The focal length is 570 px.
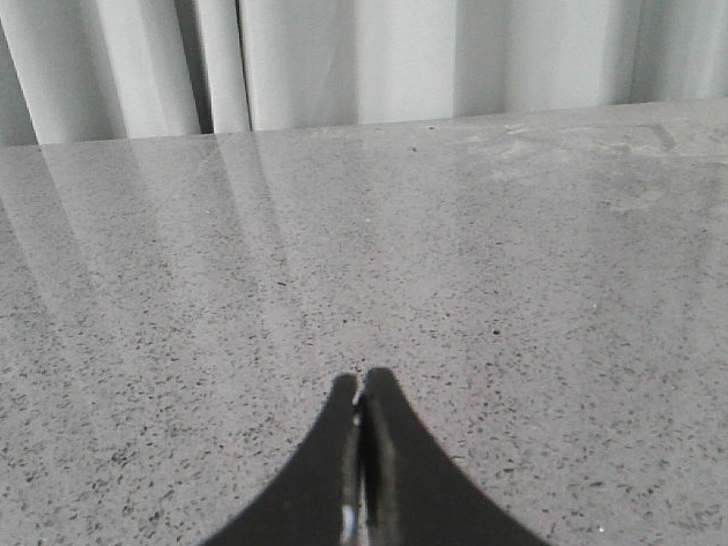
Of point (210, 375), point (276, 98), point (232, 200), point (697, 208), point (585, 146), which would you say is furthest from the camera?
point (276, 98)

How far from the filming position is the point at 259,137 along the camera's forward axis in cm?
61.8

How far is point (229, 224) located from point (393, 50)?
31.1cm

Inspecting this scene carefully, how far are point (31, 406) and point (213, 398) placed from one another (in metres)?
0.080

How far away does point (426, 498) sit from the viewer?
7.1 cm

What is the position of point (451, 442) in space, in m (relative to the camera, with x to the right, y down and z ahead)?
(0.032, 0.063, 0.213)

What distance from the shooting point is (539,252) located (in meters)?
0.338

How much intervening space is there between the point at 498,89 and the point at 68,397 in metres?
0.543

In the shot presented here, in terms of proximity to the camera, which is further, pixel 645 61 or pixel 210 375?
pixel 645 61

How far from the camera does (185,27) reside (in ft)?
2.030

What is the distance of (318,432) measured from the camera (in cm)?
8.9

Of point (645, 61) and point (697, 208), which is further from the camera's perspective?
point (645, 61)

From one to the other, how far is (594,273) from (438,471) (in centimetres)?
26.2

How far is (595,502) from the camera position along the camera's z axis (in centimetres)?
18.6

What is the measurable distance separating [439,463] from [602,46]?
2.049 feet

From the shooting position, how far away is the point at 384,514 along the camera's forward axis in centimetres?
7.3

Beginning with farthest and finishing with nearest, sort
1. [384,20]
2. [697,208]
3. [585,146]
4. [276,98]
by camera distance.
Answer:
[276,98], [384,20], [585,146], [697,208]

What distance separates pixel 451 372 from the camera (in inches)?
9.76

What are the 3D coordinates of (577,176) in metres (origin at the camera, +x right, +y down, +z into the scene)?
(0.165, -0.075, 0.442)

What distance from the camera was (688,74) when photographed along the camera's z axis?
24.12 inches

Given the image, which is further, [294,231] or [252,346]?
[294,231]

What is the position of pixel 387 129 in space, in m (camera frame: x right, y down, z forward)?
(0.025, -0.154, 0.607)

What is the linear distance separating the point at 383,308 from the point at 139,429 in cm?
12.8
